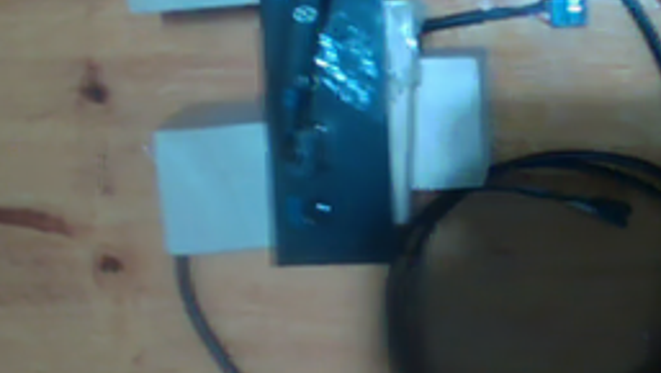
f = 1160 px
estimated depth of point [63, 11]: 0.485m
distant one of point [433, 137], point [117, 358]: point [117, 358]
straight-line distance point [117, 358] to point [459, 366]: 0.145m
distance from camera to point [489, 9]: 0.450m
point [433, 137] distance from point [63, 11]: 0.167m
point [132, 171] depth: 0.493m
